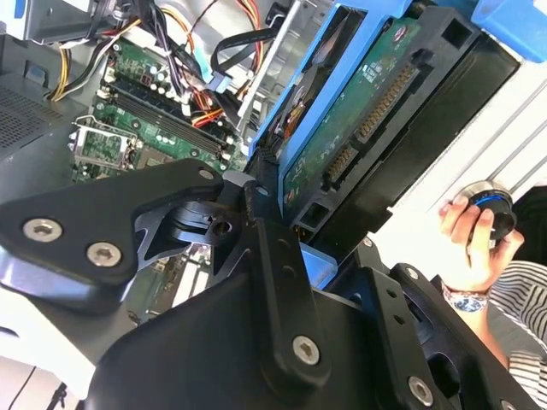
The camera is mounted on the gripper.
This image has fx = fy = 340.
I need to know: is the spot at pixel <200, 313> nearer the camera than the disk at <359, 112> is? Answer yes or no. yes
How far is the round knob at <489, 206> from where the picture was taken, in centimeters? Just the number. 42.3
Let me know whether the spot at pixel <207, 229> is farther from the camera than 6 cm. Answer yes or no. yes
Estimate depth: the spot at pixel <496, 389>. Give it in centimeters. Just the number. 7.9
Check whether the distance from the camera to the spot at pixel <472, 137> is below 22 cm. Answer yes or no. no
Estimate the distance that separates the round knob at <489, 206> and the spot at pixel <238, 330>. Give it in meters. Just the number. 0.454
